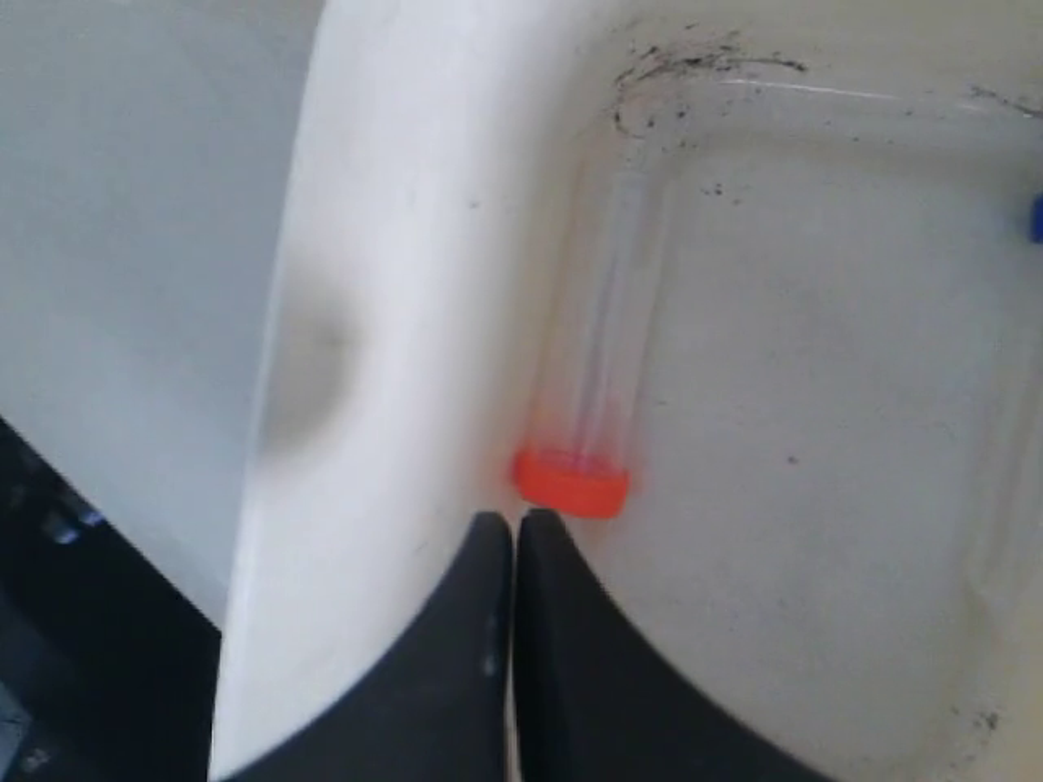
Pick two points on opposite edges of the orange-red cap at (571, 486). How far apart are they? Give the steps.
Physical size ≈ 3.6 cm
Endpoints: (513, 473), (624, 498)
Size in the image = √((624 - 513)² + (498 - 473)²) = 114 px
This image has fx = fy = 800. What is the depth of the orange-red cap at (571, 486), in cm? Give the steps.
Depth = focal length · physical size / size in the image = 800 · 3.6 / 114 = 25.3 cm
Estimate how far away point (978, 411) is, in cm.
22.5
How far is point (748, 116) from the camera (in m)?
0.235
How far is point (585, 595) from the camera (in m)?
0.091
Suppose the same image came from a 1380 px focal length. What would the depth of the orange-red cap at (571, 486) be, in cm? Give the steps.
Depth = focal length · physical size / size in the image = 1380 · 3.6 / 114 = 43.6 cm
